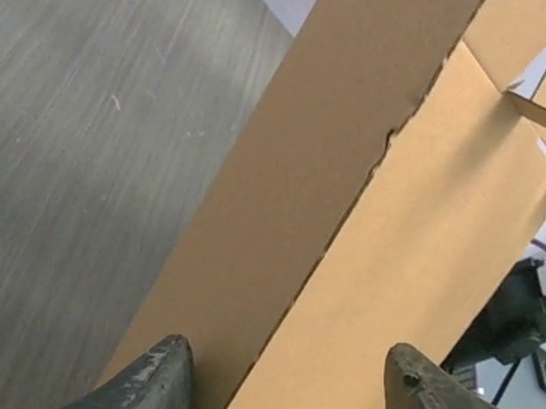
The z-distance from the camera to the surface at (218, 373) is 153 mm.
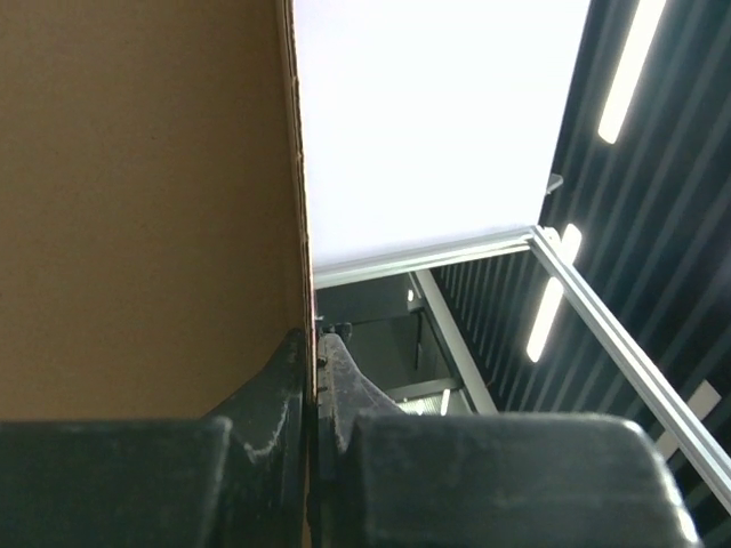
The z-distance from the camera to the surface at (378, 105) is 748 mm.
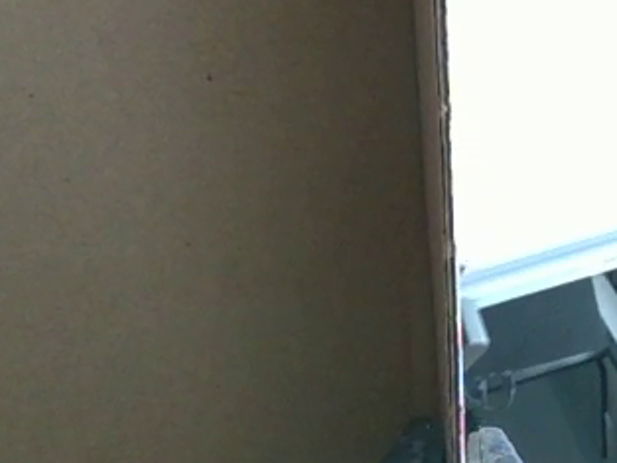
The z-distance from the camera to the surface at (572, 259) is 959 mm.
